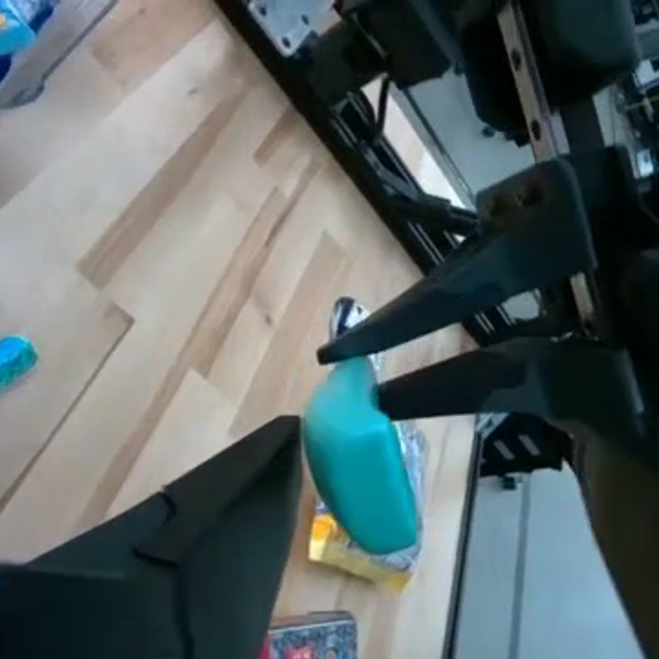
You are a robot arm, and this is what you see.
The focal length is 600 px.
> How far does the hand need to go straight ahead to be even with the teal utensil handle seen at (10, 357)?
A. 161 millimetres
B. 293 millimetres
A
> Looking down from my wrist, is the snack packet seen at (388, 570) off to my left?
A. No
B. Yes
B
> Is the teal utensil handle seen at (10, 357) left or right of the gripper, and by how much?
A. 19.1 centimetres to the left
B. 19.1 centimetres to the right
A
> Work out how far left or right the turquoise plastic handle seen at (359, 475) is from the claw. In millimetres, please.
16 millimetres to the left
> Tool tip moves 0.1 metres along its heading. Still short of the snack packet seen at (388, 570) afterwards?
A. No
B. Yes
B
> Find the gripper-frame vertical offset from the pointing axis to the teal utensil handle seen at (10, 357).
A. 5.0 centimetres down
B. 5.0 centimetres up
A
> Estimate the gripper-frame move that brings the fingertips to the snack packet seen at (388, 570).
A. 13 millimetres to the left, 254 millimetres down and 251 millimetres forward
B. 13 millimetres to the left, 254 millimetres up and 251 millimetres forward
A
